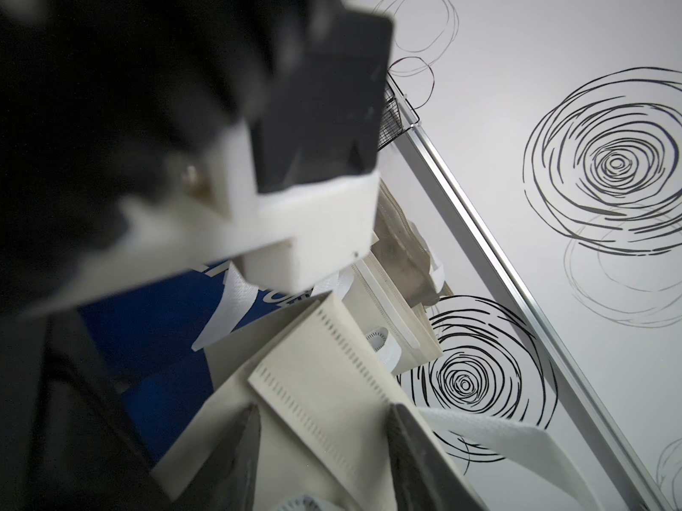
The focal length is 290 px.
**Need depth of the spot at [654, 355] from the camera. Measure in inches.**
21.3in

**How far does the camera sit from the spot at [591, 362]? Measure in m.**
0.562m

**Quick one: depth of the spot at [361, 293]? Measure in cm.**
32.4cm

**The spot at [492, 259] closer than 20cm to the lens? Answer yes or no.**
No

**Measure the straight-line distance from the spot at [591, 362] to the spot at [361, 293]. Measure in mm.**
524mm

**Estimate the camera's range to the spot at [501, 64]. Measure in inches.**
24.2in

